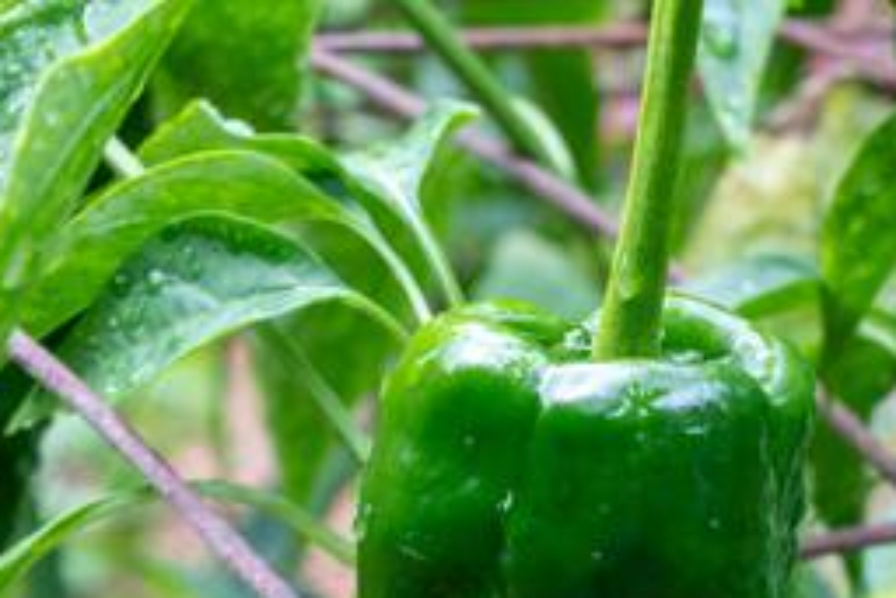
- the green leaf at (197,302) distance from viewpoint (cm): 44
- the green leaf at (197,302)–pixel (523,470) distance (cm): 7
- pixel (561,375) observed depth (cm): 39
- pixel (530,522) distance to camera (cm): 39
